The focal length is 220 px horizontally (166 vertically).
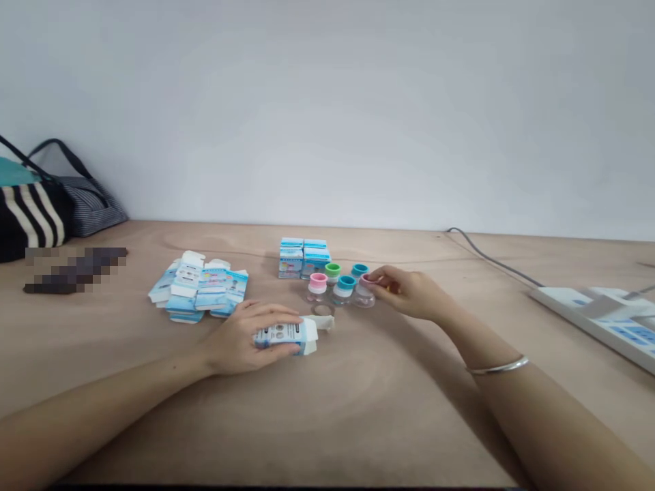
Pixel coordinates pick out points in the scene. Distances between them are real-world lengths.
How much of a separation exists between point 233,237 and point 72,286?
342mm

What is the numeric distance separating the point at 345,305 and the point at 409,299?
0.386 feet

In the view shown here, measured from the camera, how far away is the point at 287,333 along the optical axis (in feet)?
0.879

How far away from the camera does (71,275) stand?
1.101ft

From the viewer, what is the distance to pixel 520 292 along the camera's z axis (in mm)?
500

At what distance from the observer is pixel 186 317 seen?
290mm

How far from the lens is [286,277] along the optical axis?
1.383ft

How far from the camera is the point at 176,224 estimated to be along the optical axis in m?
0.591

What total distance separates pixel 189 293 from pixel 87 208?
43.2 cm

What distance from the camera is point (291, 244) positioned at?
16.79 inches

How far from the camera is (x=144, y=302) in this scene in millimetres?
328

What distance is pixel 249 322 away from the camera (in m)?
0.235

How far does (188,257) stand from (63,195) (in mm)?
368

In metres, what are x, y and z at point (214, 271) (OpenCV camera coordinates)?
(-0.203, 0.062, 0.364)

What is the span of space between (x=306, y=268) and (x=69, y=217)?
564 mm

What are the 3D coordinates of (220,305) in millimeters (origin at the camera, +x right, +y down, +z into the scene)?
(-156, 118, 301)

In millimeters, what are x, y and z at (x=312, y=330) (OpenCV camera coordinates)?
(-21, 143, 284)
